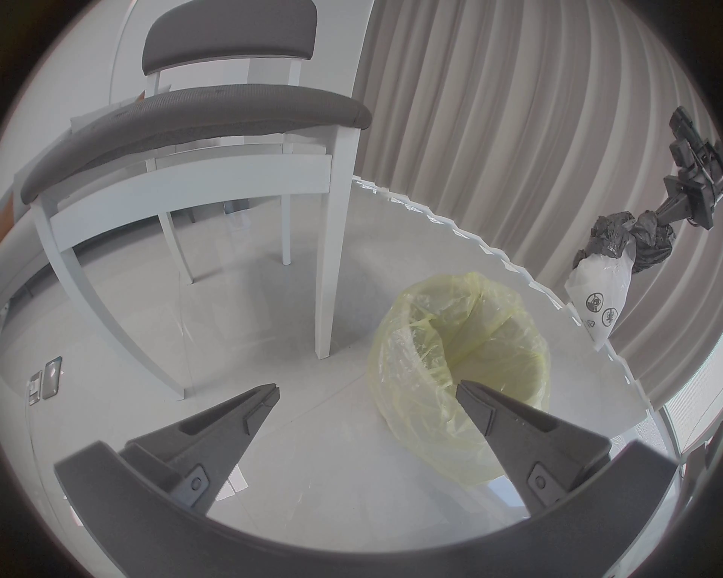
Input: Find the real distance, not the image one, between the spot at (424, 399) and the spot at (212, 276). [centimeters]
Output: 68.1 cm
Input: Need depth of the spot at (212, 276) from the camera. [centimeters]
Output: 53.9 cm
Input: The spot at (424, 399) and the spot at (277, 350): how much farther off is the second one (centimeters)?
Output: 24.7 cm
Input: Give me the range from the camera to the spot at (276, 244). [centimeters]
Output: 73.4 cm
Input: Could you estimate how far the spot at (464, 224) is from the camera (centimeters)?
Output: 119.7 cm
